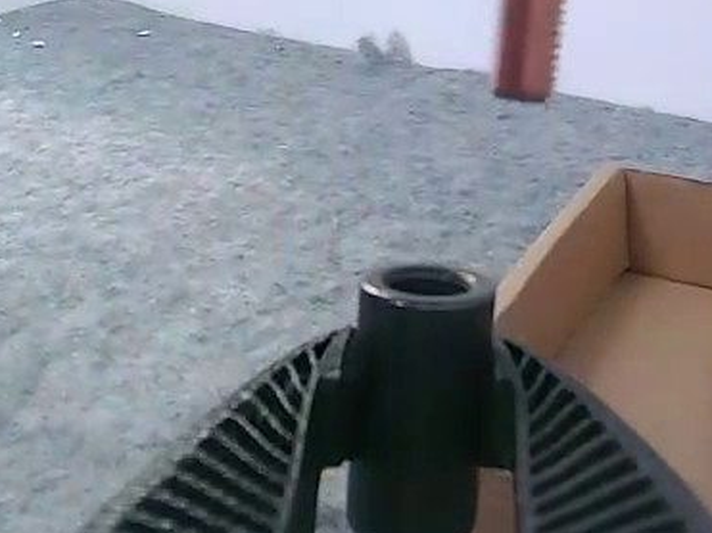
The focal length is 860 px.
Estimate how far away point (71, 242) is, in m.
0.324
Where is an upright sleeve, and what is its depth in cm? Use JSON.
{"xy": [417, 434], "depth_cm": 11.5}
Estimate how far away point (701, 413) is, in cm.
24.0
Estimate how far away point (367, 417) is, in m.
0.117
